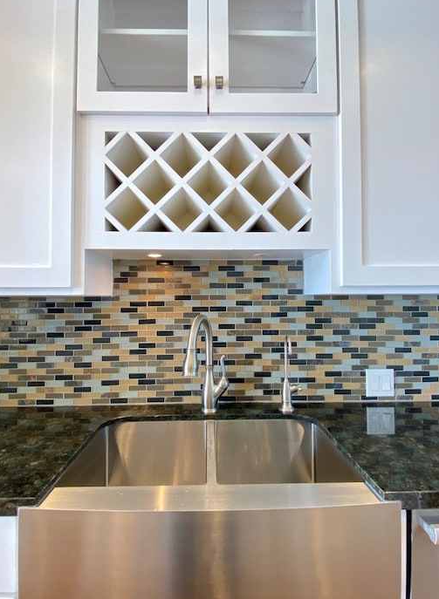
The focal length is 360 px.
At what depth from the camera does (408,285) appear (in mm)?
1068

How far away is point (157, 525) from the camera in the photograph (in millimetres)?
678

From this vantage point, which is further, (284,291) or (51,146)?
(284,291)

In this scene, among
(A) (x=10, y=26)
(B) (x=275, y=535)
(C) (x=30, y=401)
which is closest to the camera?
(B) (x=275, y=535)

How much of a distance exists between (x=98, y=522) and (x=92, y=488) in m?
0.09

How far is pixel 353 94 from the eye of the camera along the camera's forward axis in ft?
3.40

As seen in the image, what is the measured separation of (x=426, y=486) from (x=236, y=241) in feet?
2.35

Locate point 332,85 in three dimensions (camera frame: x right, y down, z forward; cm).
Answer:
(33, -62, 103)

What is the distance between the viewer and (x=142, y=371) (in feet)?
4.37

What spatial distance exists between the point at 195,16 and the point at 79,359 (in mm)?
1182

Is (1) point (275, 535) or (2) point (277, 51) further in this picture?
(2) point (277, 51)

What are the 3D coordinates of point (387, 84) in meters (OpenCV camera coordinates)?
(0.50, -0.64, 1.05)

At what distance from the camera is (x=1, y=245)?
100cm

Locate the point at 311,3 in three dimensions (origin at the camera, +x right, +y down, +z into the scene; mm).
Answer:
(281, -911, 1081)

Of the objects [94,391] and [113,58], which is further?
[94,391]

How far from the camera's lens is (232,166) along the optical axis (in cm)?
121

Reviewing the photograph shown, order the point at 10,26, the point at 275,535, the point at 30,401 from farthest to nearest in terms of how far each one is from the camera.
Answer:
the point at 30,401
the point at 10,26
the point at 275,535

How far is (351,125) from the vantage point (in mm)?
1041

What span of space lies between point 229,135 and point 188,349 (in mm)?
639

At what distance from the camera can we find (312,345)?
137 cm

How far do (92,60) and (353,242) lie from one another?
0.92 meters

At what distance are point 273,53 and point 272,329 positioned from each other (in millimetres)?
922

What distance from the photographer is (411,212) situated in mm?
1065
